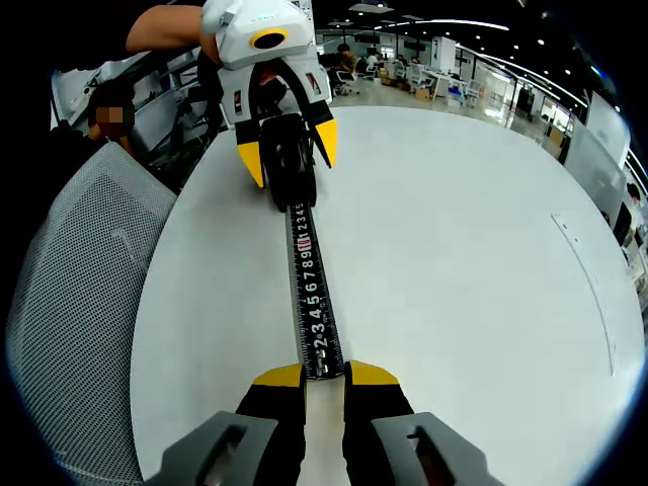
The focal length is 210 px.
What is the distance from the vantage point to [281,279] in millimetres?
163

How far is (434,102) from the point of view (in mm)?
2745

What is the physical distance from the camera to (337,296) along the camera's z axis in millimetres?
152

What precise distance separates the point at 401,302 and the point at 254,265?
120 millimetres

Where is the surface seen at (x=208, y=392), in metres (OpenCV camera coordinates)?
(-0.086, 0.097, 0.114)

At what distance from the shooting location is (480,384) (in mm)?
102

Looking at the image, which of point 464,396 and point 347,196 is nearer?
point 464,396

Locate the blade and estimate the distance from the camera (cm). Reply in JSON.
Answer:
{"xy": [313, 295], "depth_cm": 14.2}

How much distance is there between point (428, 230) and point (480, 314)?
3.47 inches

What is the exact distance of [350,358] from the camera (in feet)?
0.414

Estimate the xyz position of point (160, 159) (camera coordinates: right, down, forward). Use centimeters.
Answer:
(-87.2, -51.2, 77.8)

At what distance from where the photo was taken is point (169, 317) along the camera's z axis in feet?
0.487

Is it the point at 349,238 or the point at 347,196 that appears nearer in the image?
the point at 349,238

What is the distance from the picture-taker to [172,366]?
0.406 ft

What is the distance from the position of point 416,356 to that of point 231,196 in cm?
24.8

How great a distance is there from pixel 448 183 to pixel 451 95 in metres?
4.611

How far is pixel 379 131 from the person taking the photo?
0.997 feet

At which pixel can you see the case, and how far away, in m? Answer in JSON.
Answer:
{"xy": [290, 163], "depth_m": 0.184}

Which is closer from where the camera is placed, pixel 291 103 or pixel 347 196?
pixel 347 196
